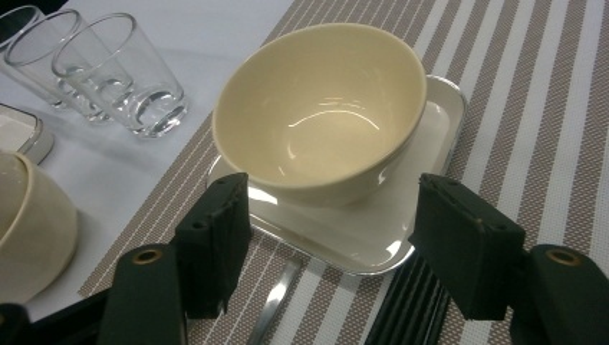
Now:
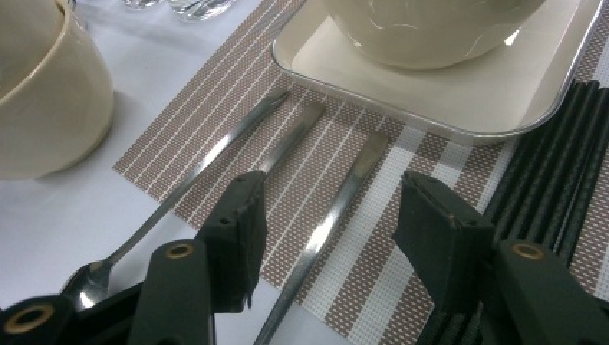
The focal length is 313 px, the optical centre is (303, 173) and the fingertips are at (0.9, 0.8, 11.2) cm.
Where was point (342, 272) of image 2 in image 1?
out of view
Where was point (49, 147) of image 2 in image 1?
[17, 290]
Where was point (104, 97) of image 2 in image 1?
[67, 231]
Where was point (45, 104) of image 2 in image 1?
[12, 260]
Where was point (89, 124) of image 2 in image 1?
[53, 260]
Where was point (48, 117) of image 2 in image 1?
[15, 269]
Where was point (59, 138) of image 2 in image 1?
[26, 280]
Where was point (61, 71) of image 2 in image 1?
[26, 229]
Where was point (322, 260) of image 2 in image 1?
out of view
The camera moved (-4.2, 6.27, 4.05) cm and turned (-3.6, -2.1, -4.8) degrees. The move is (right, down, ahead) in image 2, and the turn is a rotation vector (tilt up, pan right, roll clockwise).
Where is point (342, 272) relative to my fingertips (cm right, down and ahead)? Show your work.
In image 1: out of view, so can't triangulate
Estimated depth: about 13.6 cm
Right of the camera = (x - centre x) * depth / focal length = (342 - 303) * 13.6 / 313 = 1.7 cm
Down from the camera = (y - centre y) * depth / focal length = (272 - 173) * 13.6 / 313 = 4.3 cm
From the fingertips = (right, down, depth) - fingertips = (1.7, 4.3, 13.6) - (0.9, 0.8, 11.2) = (0.8, 3.5, 2.4) cm
If I closed now, would that point be between the fingertips? no
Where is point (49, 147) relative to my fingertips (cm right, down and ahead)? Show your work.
In image 1: (17, 290)
Lens distortion: small
Corrected for the turn = (17, 290) rotated by (3.6, 2.1, 4.8) degrees = (35, 242)
Parallax in y = 242 - 147 = 95 px
Pixels from centre = 242 - 173 = 69 px
Depth = (focal length * move down - pixels from centre * move ahead) / parallax = (313 * 6.27 - 69 * 4.05) / 95 = (1962.51 - 279.45) / 95 = 1683.06 / 95 = 17.7 cm
Right of the camera = (x - centre x) * depth / focal length = (49 - 303) * 17.7 / 313 = -14.4 cm
Down from the camera = (y - centre y) * depth / focal length = (147 - 173) * 17.7 / 313 = -1.5 cm
From the fingertips = (right, down, depth) - fingertips = (-14.4, -1.5, 17.7) - (0.9, 0.8, 11.2) = (-15.3, -2.3, 6.5) cm
If I closed now, would that point be between the fingertips? no
